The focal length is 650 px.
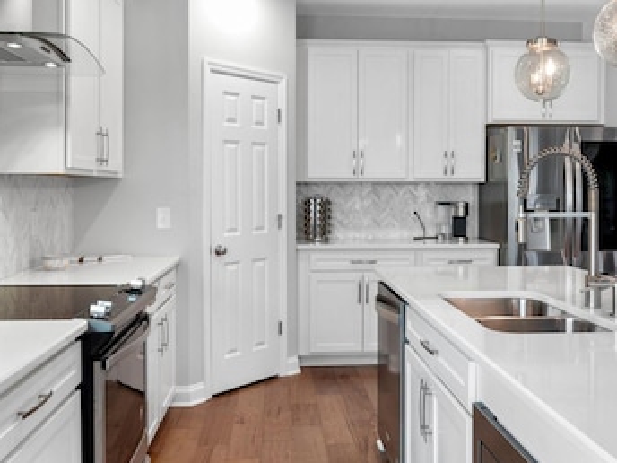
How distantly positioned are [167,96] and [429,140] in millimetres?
2071

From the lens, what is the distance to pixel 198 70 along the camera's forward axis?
12.7 feet

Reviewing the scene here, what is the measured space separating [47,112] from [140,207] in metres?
1.08

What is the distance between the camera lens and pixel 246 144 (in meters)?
4.16

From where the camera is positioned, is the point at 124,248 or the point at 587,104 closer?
the point at 124,248

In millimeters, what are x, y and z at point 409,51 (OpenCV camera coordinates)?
(767, -1368, 4855)

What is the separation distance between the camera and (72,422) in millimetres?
1869

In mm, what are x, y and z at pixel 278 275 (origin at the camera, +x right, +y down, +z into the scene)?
(-202, 297, 4476)

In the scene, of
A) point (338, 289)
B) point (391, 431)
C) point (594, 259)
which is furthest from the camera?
point (338, 289)

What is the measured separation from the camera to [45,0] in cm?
274

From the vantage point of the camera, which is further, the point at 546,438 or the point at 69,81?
the point at 69,81

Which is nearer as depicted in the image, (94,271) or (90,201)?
(94,271)

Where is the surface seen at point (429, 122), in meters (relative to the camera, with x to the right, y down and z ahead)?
(0.93, -0.83, 4.92)

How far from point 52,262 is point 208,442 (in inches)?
46.8

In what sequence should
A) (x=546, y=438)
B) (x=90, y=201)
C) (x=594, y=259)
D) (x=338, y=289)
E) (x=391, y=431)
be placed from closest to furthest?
(x=546, y=438), (x=594, y=259), (x=391, y=431), (x=90, y=201), (x=338, y=289)

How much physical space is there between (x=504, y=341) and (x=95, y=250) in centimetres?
282

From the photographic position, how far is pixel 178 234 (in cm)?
388

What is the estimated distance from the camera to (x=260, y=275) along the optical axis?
4.33 meters

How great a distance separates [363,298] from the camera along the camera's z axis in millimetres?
4744

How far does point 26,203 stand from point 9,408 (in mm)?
1985

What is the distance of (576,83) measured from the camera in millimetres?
4903

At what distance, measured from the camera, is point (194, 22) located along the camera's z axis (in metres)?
3.84

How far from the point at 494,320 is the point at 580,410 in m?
1.12
